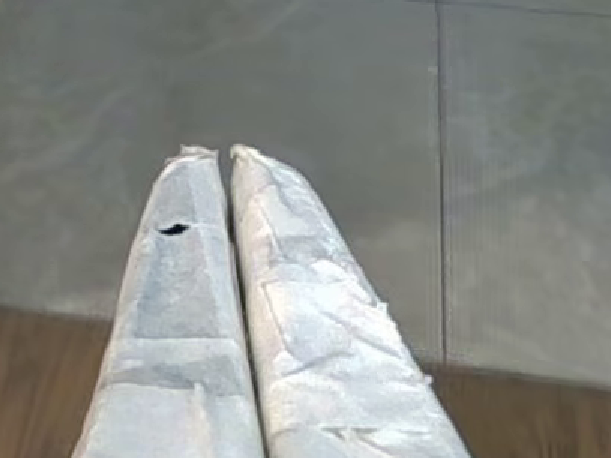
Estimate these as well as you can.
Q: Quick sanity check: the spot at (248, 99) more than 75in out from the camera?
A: No.
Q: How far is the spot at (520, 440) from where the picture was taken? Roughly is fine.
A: 35in.
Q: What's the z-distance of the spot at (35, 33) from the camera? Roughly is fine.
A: 49in.
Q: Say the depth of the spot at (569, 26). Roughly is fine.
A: 53in.
